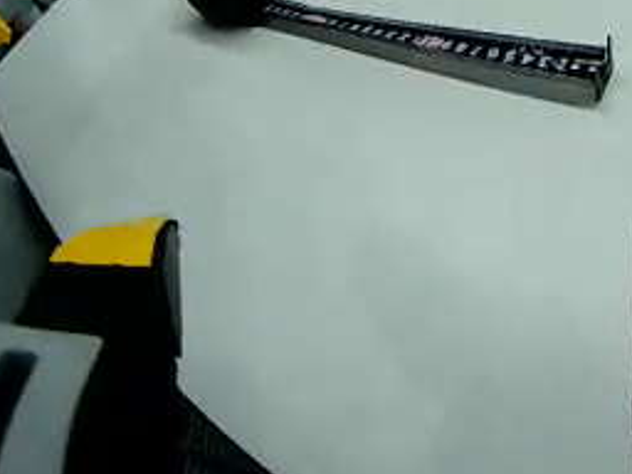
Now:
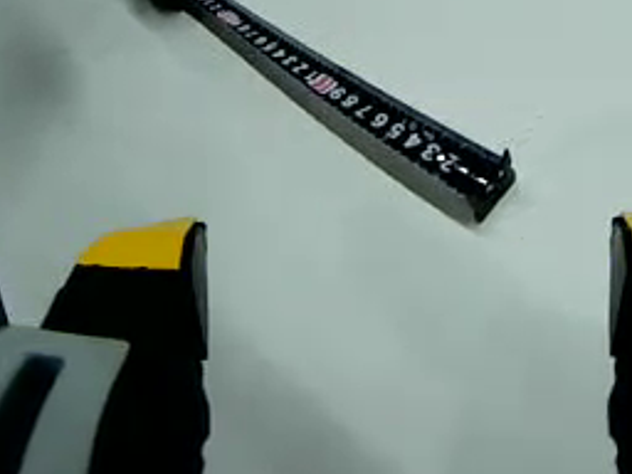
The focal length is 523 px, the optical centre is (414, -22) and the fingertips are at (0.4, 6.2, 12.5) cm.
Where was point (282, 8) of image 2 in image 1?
[360, 4]
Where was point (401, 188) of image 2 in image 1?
[521, 98]
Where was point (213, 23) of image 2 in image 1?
[295, 27]
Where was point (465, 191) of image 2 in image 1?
[584, 77]
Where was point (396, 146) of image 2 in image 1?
[515, 67]
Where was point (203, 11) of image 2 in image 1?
[281, 20]
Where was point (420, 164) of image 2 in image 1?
[539, 72]
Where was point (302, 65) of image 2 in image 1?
[404, 35]
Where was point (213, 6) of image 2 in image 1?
[291, 14]
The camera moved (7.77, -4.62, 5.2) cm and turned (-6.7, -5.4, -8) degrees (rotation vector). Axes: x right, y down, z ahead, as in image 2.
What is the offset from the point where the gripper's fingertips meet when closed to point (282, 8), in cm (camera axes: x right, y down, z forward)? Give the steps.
Match in image 1: (360, 4)
Lens distortion: small
With the camera's turn undone = (360, 4) rotated by (6.7, 5.4, 8) degrees = (411, -61)
Parallax in x = 411 - 282 = 129 px
Pixels from centre = 411 - 414 = -3 px
Depth = (focal length * move right - pixels from centre * move ahead) / parallax = (523 * 7.77 - (-3) * 5.2) / 129 = (4063.71 - (-15.6)) / 129 = 4079.31 / 129 = 31.6 cm
Right of the camera ~ -8.2 cm
Down from the camera ~ 1.8 cm
From the fingertips = (right, down, depth) - fingertips = (-8.2, 1.8, 31.6) - (0.4, 6.2, 12.5) = (-8.6, -4.4, 19.1) cm
Is that point where the fingertips would close? no
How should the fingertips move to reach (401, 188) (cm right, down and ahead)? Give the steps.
Match in image 1: (521, 98)
Lens distortion: small
With the camera's turn undone = (521, 98) rotated by (6.7, 5.4, 8) degrees = (557, 54)
Parallax in x = 557 - 401 = 156 px
Pixels from centre = 557 - 414 = 143 px
Depth = (focal length * move right - pixels from centre * move ahead) / parallax = (523 * 7.77 - 143 * 5.2) / 156 = (4063.71 - 743.6) / 156 = 3320.11 / 156 = 21.3 cm
Right of the camera ~ -0.6 cm
Down from the camera ~ 9.1 cm
From the fingertips = (right, down, depth) - fingertips = (-0.6, 9.1, 21.3) - (0.4, 6.2, 12.5) = (-1.0, 2.9, 8.8) cm
Is that point where the fingertips would close? no
